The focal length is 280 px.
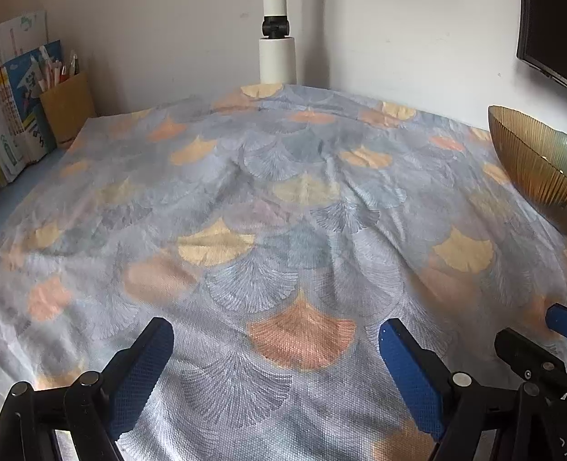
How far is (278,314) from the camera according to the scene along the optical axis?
149mm

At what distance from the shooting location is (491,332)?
12.8cm

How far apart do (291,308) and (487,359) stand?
124 millimetres

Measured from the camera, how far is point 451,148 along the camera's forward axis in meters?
0.303

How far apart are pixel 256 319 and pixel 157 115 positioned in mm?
336

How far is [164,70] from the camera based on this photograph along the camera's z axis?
0.379 m

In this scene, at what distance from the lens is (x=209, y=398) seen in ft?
0.370

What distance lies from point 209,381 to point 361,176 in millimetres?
211

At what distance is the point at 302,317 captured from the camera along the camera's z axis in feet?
0.484

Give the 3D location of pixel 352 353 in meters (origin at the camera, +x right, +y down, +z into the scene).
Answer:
(0.036, 0.063, 0.130)

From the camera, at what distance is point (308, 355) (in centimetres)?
13.1

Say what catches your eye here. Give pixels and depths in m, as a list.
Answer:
- white pole [276, 31]: 0.276 m
- cloth [276, 231]: 0.197 m
- brown pen holder [67, 104]: 0.332 m

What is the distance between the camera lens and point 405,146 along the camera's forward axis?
29.7cm

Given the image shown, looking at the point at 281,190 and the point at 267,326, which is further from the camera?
the point at 281,190

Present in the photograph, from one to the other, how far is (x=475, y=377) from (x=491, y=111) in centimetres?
31.2

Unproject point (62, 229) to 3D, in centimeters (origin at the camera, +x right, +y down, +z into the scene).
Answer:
(-21.1, -0.4, 20.5)

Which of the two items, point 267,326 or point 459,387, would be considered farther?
point 267,326

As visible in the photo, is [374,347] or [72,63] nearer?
[374,347]
